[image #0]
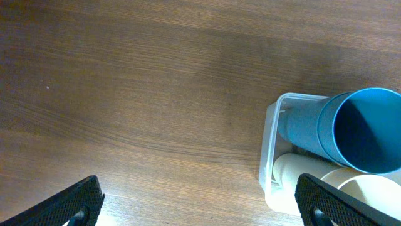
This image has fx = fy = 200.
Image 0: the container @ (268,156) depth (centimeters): 33.6
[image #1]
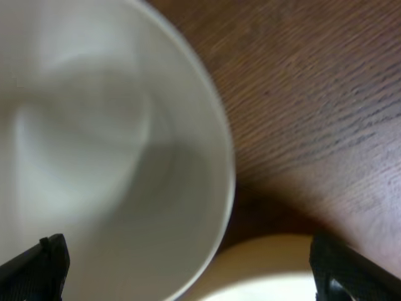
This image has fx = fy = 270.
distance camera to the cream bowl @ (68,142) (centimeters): 18.7
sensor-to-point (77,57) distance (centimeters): 17.7
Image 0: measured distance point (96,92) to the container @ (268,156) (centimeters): 36.7
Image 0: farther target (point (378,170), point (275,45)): point (275,45)
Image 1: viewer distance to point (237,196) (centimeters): 18.2
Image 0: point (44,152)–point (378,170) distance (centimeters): 56.5
